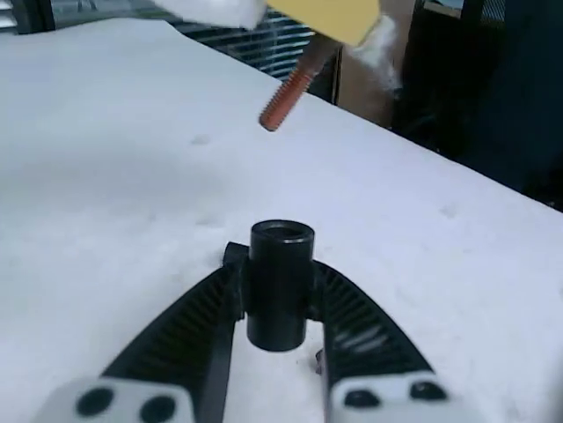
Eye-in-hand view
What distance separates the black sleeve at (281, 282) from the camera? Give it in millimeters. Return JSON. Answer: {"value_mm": 121}
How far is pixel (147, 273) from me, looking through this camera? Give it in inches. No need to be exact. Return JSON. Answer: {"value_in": 10}
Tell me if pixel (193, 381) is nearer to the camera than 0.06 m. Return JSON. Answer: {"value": false}
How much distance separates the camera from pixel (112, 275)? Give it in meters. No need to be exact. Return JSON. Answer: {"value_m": 0.25}
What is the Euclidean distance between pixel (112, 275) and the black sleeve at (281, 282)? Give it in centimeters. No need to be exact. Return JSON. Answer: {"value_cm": 17}
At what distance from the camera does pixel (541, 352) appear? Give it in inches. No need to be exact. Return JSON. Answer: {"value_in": 10}
